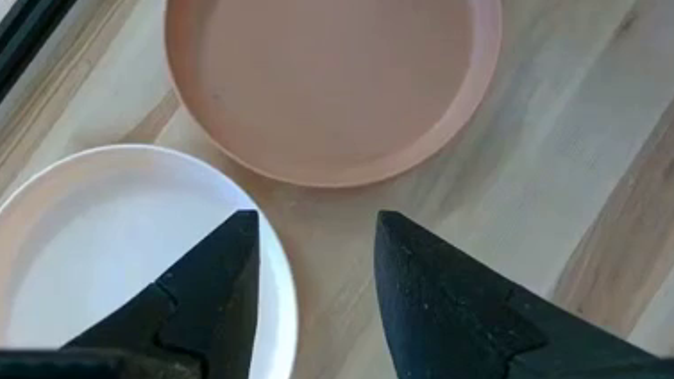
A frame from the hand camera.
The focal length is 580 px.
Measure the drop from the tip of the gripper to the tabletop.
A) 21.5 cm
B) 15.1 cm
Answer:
A
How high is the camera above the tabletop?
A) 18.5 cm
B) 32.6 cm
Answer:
B
